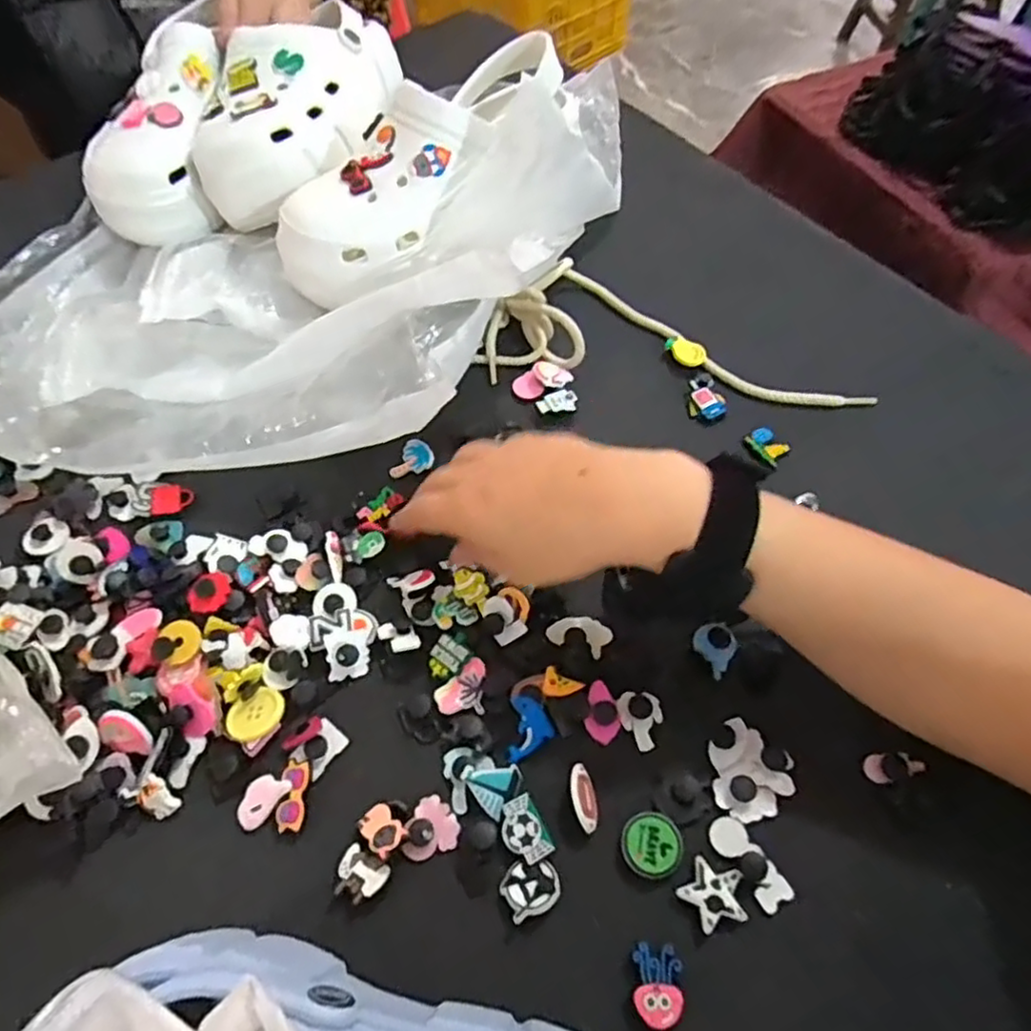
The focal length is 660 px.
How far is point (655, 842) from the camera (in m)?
0.295
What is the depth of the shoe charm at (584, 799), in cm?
31.0
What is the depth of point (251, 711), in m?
0.339
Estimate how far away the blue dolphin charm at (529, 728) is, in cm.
33.1
